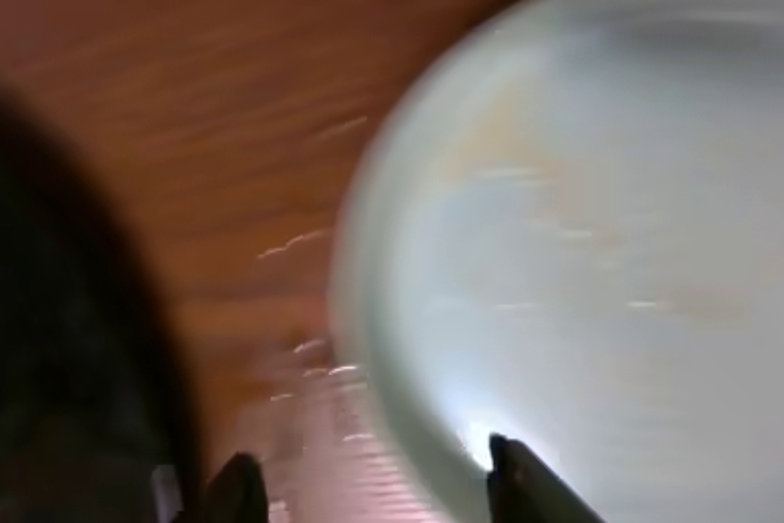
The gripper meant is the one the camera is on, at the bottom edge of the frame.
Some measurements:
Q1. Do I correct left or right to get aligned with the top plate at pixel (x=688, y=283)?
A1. right

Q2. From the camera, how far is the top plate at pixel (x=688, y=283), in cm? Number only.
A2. 19.4

